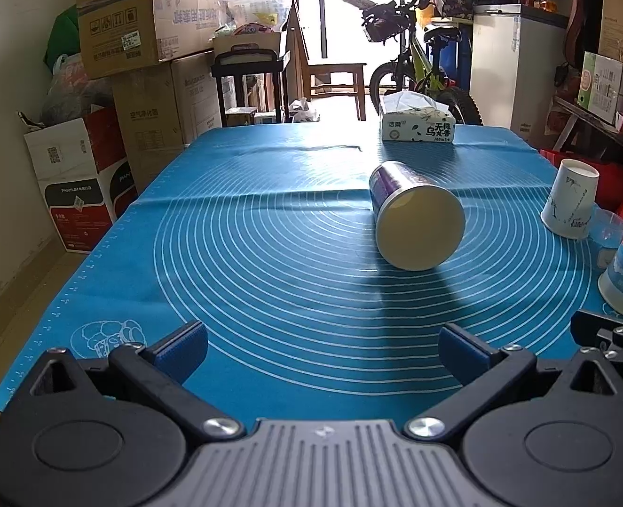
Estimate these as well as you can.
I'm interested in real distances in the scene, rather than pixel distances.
the spot at [118, 36] distance from the spot at [319, 106] - 149.7 centimeters
purple cup position in the image - [412, 221]
